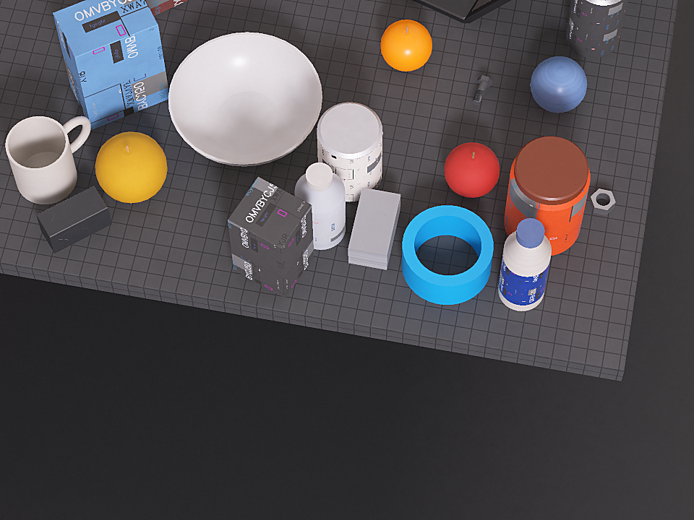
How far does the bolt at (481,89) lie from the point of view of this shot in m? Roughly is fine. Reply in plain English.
Relative to the camera, the bolt at (481,89) sits at a depth of 2.4 m.
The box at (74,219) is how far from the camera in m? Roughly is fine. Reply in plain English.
From the viewpoint of this photo, the box at (74,219) is 2.3 m away.
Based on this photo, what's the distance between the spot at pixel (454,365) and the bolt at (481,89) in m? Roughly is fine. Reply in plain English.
The distance of the spot at pixel (454,365) from the bolt at (481,89) is about 0.9 m.
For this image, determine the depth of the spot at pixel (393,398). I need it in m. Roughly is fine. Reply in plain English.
The picture puts the spot at pixel (393,398) at a depth of 3.3 m.
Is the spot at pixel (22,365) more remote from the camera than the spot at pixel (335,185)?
yes
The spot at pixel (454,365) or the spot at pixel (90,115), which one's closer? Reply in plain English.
From the camera's viewpoint, the closer of the spot at pixel (90,115) and the spot at pixel (454,365) is the spot at pixel (90,115).
